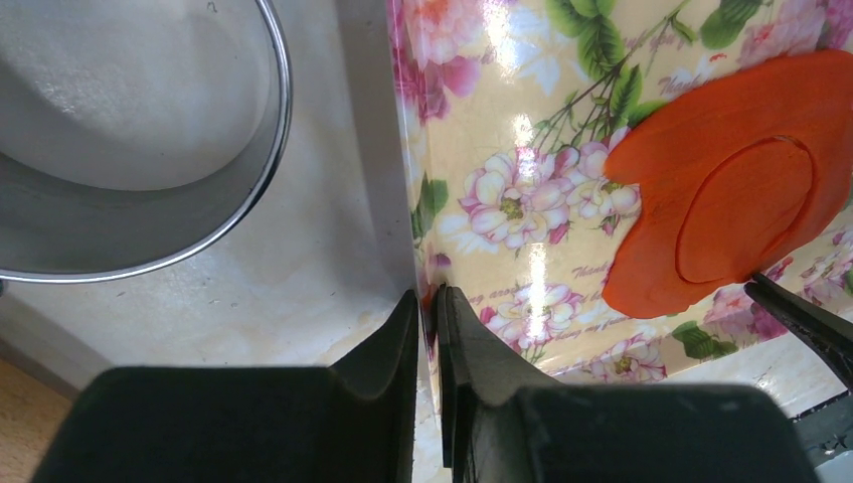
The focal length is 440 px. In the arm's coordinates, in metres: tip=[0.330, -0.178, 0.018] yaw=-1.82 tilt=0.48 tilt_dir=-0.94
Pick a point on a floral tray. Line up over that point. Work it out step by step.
Floral tray: at (534, 77)
Spot straight below the gripper: (432, 295)
Error right in the picture ≈ 0.029 m
Error up in the picture ≈ 0.070 m
Picture right, in the arm's axes = (cos(yaw), sin(yaw)) = (cos(-1.82), sin(-1.82)) = (-0.247, -0.969)
Picture up, in the arm's axes = (-sin(yaw), cos(yaw)) = (0.969, -0.247)
Move = error right × picture right + error up × picture up = 0.029 × (-0.247, -0.969) + 0.070 × (0.969, -0.247) = (0.061, -0.045) m
Goal = tip + move = (0.330, -0.178) + (0.061, -0.045) = (0.391, -0.223) m
Distance to move = √(0.061² + (-0.045)²) = 0.076 m
Lined up before the move (within 0.02 m)? 0.076 ≥ 0.02, so no
